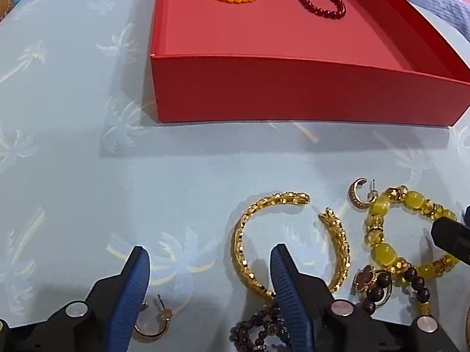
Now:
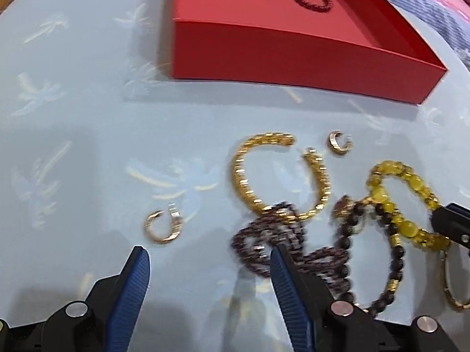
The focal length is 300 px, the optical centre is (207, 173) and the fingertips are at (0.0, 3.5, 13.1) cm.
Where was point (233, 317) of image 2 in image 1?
out of view
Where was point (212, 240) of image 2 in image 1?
[207, 332]
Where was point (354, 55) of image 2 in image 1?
[381, 80]
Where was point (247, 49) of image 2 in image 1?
[249, 83]
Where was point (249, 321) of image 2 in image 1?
out of view
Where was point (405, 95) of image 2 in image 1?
[436, 118]
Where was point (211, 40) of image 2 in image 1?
[202, 76]
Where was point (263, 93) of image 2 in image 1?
[271, 134]
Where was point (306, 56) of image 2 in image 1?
[323, 86]
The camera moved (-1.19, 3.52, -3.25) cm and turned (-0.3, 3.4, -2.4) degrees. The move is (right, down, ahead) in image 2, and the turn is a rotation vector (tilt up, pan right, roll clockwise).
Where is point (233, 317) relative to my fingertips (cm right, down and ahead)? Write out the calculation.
Same point in image 1: out of view, so can't triangulate
Depth: about 13.3 cm
Right of the camera: about 1.2 cm
Down from the camera: about 7.0 cm
Offset = (right, down, depth) - fingertips = (1.2, 7.0, 13.3) - (0.0, 3.5, 13.1) = (1.2, 3.5, 0.2) cm
Would the fingertips close on that exact spot? no
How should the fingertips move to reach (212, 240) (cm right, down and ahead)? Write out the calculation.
Same point in image 1: (207, 332)
Lens distortion: too large to triangulate
Depth: about 15.2 cm
Right of the camera = (x - centre x) * depth / focal length = (212 - 207) * 15.2 / 300 = 0.3 cm
Down from the camera = (y - centre y) * depth / focal length = (240 - 173) * 15.2 / 300 = 3.4 cm
Offset = (right, down, depth) - fingertips = (0.3, 3.4, 15.2) - (0.0, 3.5, 13.1) = (0.3, -0.1, 2.1) cm
Would the fingertips close on that exact spot? no
